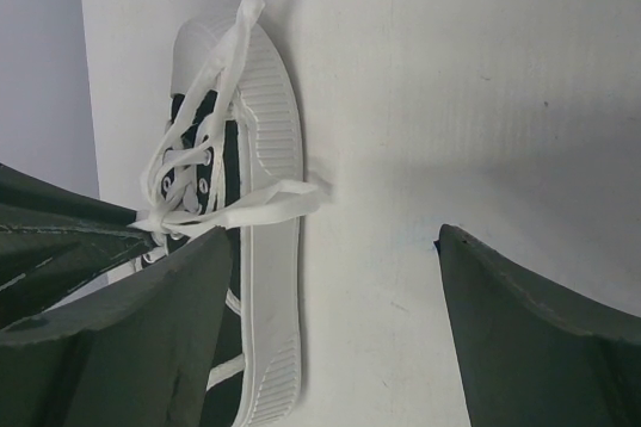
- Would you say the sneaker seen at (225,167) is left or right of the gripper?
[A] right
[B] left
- B
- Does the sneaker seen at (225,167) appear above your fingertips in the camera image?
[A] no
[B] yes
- B
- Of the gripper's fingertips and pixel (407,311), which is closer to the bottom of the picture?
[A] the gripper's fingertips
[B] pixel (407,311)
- B
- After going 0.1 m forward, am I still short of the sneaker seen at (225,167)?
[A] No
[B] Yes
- A
